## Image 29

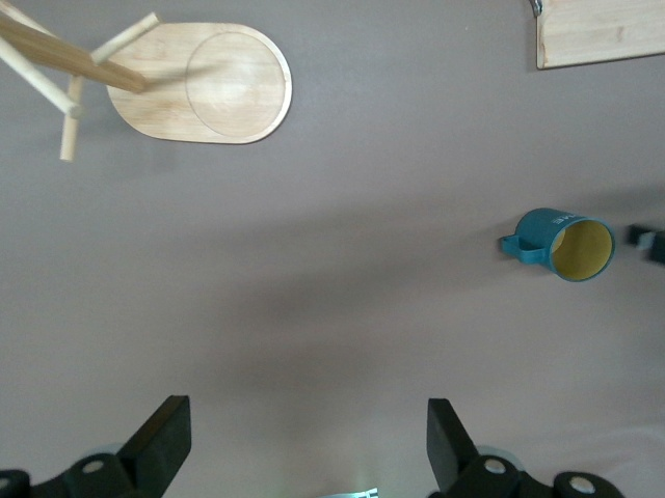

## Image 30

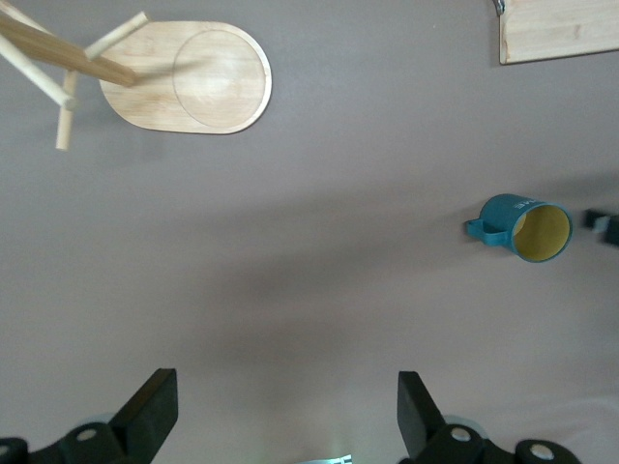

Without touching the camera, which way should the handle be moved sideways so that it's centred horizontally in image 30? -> left
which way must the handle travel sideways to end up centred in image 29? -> left
